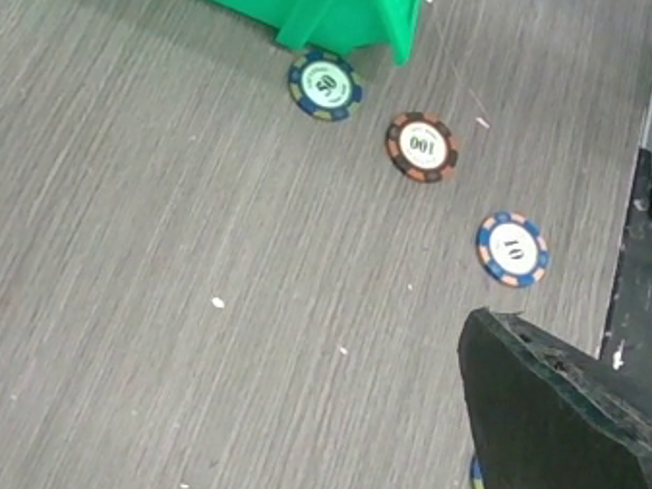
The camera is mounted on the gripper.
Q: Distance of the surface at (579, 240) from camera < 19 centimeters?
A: no
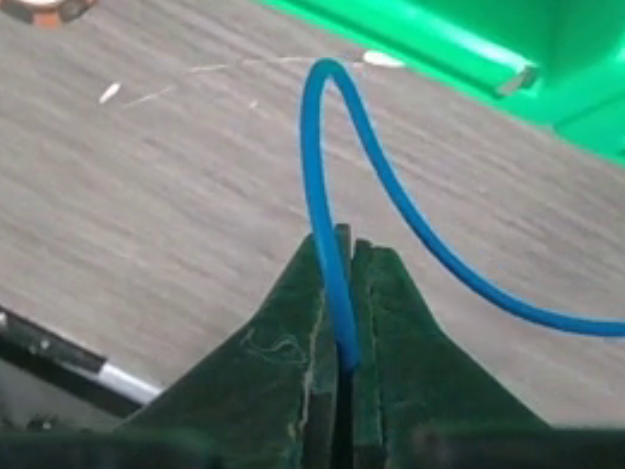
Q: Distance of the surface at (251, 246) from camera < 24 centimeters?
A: no
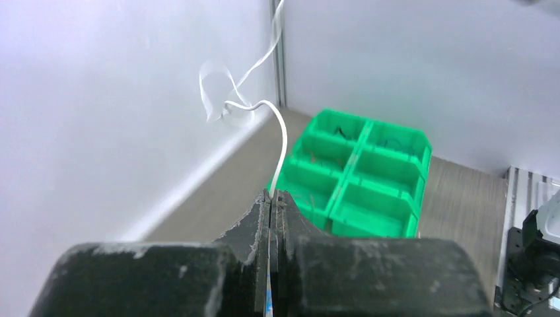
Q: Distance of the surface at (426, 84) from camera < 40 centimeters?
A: no
